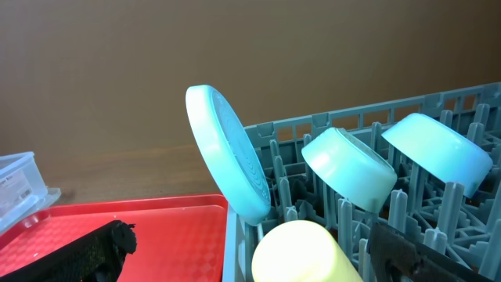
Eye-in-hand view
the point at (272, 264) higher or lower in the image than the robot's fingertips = Lower
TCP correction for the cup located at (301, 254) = 3.2 centimeters right, 5.4 centimeters down
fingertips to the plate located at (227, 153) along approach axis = 9.9 centimeters
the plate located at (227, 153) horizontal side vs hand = Left
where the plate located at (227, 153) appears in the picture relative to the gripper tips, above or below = Above
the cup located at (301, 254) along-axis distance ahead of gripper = 3.8 centimeters
